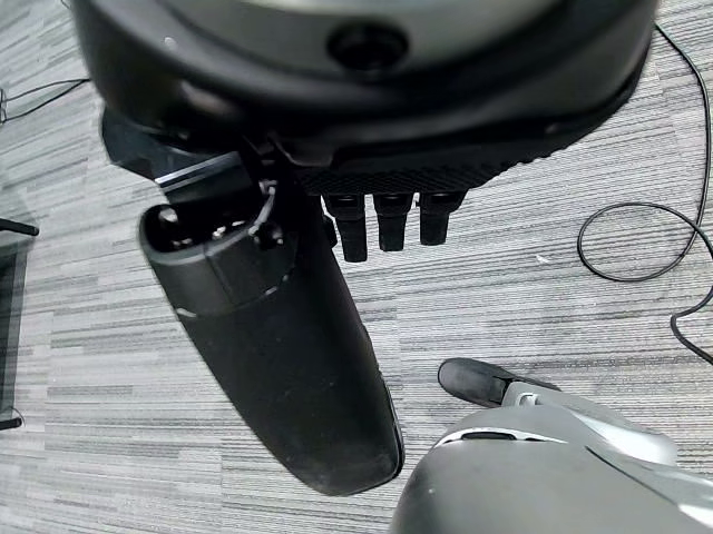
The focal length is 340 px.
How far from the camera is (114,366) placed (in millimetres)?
873

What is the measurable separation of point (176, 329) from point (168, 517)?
0.414 m

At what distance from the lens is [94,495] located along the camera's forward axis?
0.829 m

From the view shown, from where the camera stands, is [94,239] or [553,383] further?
[94,239]

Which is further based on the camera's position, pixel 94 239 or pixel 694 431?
pixel 94 239

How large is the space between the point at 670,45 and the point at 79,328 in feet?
4.909

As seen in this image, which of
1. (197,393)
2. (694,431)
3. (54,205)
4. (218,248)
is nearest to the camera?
(218,248)

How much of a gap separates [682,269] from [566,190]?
21.5 centimetres

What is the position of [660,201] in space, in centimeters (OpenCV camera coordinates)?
(51.0, -12.3, 55.8)

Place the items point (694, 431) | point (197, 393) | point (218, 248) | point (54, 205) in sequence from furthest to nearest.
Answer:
point (54, 205)
point (197, 393)
point (694, 431)
point (218, 248)

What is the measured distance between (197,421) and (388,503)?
447 mm

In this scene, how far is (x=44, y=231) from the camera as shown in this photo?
110.4 centimetres

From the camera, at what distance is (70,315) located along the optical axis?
976 mm

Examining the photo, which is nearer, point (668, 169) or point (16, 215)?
point (668, 169)

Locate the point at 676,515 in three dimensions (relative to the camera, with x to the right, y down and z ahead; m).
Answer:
(0.061, 0.045, 0.061)

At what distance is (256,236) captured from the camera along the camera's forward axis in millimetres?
61

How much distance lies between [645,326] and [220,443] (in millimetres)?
830

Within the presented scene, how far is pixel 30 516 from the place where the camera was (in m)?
0.903

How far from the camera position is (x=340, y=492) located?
0.097 metres

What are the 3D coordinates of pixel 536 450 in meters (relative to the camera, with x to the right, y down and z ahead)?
(0.069, 0.066, 0.128)

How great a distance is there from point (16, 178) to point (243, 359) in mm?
1717

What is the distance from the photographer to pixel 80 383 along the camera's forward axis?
91.1 centimetres

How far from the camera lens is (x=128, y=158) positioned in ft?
0.203
